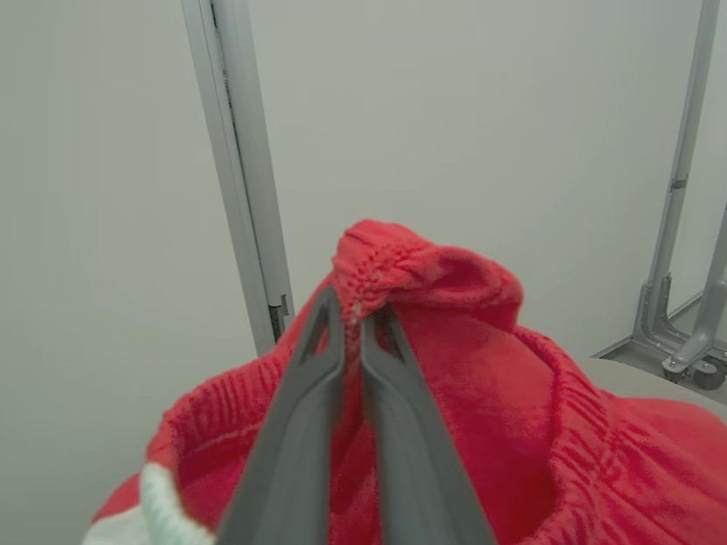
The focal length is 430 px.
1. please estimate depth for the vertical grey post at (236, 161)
53.1 centimetres
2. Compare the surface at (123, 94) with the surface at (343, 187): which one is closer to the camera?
The surface at (123, 94)
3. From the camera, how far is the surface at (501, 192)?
76.4 centimetres
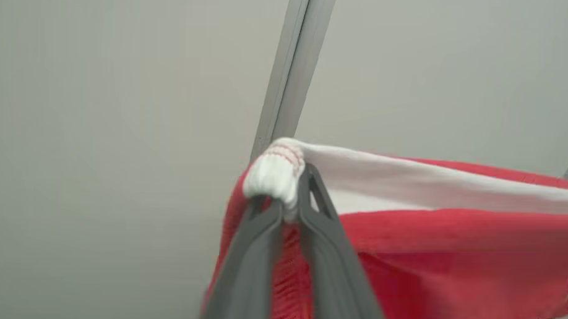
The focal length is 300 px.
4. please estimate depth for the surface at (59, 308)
44.1 centimetres
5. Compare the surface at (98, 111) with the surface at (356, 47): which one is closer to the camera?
The surface at (98, 111)
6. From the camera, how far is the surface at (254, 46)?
37.4 centimetres
